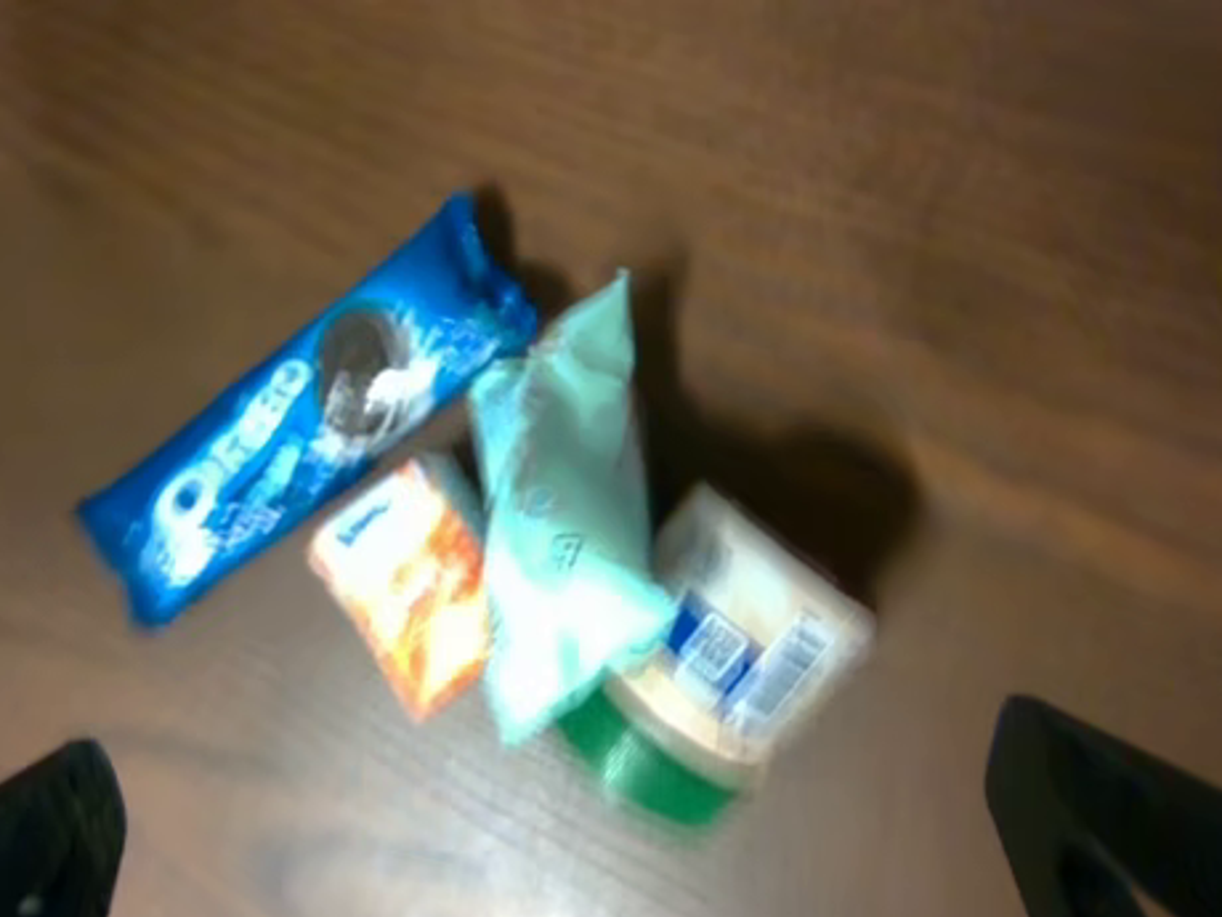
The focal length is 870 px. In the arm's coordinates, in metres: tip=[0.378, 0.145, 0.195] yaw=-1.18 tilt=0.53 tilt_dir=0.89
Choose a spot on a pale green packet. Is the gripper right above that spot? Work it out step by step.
Pale green packet: pixel (580, 607)
Where the gripper would land: (671, 627)
Error right in the picture ≈ -0.023 m
Error up in the picture ≈ 0.004 m
Picture right, in the arm's axes = (cos(yaw), sin(yaw)) = (cos(-1.18), sin(-1.18)) = (0.381, -0.925)
Picture up, in the arm's axes = (-sin(yaw), cos(yaw)) = (0.925, 0.381)
Move = error right × picture right + error up × picture up = -0.023 × (0.381, -0.925) + 0.004 × (0.925, 0.381) = (-0.005, 0.023) m
Target = tip + move = (0.378, 0.145) + (-0.005, 0.023) = (0.373, 0.168) m
Distance to move = √((-0.005)² + 0.023²) = 0.024 m
Lined up (within 0.02 m)? 0.024 ≥ 0.02, so no
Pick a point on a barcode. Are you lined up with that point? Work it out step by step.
Barcode: pixel (792, 655)
Where the gripper would land: (671, 627)
Error right in the picture ≈ 0.031 m
Error up in the picture ≈ -0.007 m
Picture right, in the arm's axes = (cos(yaw), sin(yaw)) = (cos(-1.18), sin(-1.18)) = (0.381, -0.925)
Picture up, in the arm's axes = (-sin(yaw), cos(yaw)) = (0.925, 0.381)
Move = error right × picture right + error up × picture up = 0.031 × (0.381, -0.925) + (-0.007) × (0.925, 0.381) = (0.005, -0.031) m
Target = tip + move = (0.378, 0.145) + (0.005, -0.031) = (0.383, 0.114) m
Distance to move = √(0.005² + (-0.031)²) = 0.031 m
Lined up (within 0.02 m)? 0.031 ≥ 0.02, so no
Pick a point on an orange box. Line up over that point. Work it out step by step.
Orange box: pixel (397, 546)
Where the gripper would land: (671, 627)
Error right in the picture ≈ -0.097 m
Error up in the picture ≈ 0.016 m
Picture right, in the arm's axes = (cos(yaw), sin(yaw)) = (cos(-1.18), sin(-1.18)) = (0.381, -0.925)
Picture up, in the arm's axes = (-sin(yaw), cos(yaw)) = (0.925, 0.381)
Move = error right × picture right + error up × picture up = -0.097 × (0.381, -0.925) + 0.016 × (0.925, 0.381) = (-0.022, 0.096) m
Target = tip + move = (0.378, 0.145) + (-0.022, 0.096) = (0.356, 0.241) m
Distance to move = √((-0.022)² + 0.096²) = 0.098 m
Already lined up (within 0.02 m)? 0.098 ≥ 0.02, so no
